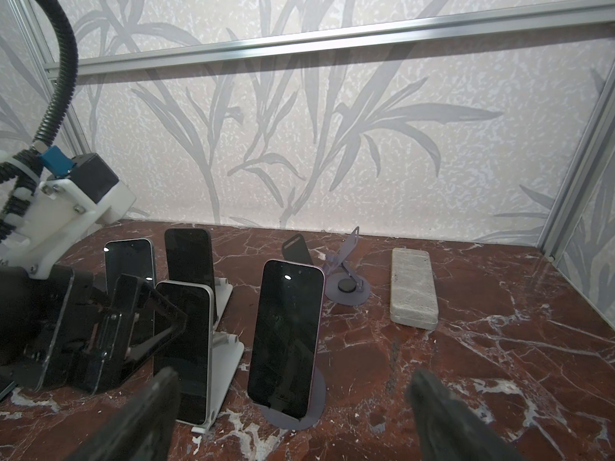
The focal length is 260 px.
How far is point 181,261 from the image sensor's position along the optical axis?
385 millimetres

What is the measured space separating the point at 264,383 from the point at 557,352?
1.298 feet

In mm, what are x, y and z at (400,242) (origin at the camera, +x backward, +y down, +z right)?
(-610, 26, 211)

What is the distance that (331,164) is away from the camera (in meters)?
0.63

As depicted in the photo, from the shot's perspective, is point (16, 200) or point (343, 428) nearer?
point (16, 200)

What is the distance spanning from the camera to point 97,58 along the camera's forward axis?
1.913 feet

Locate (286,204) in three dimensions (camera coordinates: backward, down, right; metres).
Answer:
(-0.699, -0.065, -0.060)

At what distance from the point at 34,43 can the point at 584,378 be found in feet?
3.96

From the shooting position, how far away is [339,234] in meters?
0.65

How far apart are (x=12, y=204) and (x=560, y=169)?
0.80 m

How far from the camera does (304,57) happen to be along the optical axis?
1.783ft

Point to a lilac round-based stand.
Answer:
(292, 417)

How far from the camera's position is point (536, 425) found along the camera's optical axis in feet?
0.97

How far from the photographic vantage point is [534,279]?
1.622 feet

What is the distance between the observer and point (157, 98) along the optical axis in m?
0.64

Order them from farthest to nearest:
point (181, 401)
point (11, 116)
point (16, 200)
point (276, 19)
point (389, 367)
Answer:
point (11, 116) → point (276, 19) → point (389, 367) → point (181, 401) → point (16, 200)

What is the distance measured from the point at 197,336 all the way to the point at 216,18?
23.32 inches
